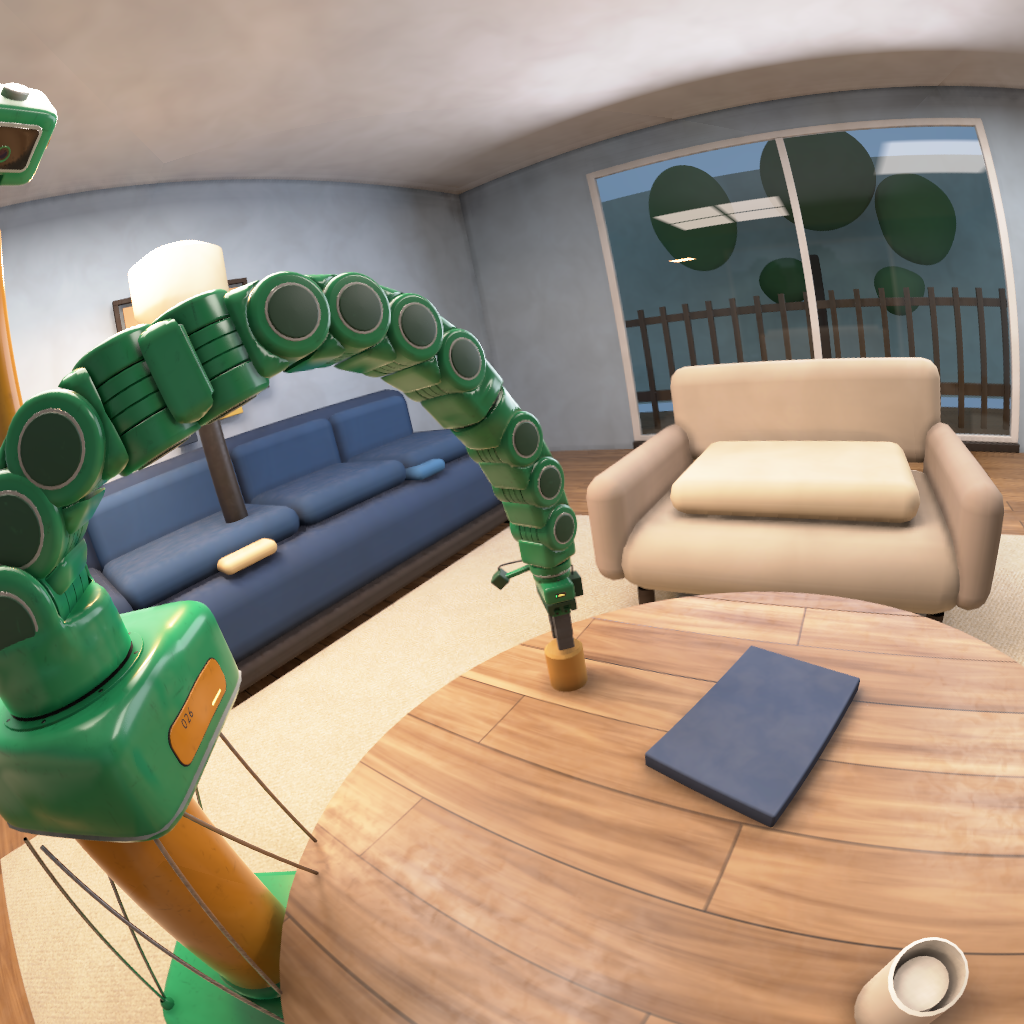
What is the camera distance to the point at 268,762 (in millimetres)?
1399

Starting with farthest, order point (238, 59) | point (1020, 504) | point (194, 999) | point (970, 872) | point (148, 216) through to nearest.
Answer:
point (148, 216) → point (1020, 504) → point (238, 59) → point (194, 999) → point (970, 872)

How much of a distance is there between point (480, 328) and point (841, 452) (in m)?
3.86

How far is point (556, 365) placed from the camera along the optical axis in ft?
14.93

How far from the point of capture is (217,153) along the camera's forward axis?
2.19 meters

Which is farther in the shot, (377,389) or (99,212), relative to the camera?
(377,389)

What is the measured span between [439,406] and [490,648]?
4.487 ft

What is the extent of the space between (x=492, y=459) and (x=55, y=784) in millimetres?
666

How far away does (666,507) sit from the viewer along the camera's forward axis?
1.77 m

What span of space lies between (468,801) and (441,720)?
0.21 metres

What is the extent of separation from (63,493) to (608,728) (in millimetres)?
795

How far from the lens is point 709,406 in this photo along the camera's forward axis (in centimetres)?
205.8

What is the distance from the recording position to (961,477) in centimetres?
106.5

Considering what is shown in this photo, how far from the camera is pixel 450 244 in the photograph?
436.3cm

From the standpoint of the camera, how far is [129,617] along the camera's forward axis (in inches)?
20.22

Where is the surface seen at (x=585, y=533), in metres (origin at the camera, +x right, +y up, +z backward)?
(0.395, -0.116, -2.751)

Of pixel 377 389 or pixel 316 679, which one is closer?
pixel 316 679

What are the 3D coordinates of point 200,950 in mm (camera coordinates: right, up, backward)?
(-413, -582, -416)

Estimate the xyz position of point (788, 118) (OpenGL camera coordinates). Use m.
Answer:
(1.998, 2.844, -2.578)

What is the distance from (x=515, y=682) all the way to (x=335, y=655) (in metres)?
1.31

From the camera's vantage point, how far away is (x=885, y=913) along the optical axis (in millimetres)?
339

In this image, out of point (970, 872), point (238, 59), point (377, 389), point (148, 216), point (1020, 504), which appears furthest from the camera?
point (377, 389)

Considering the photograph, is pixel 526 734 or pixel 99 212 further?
pixel 99 212
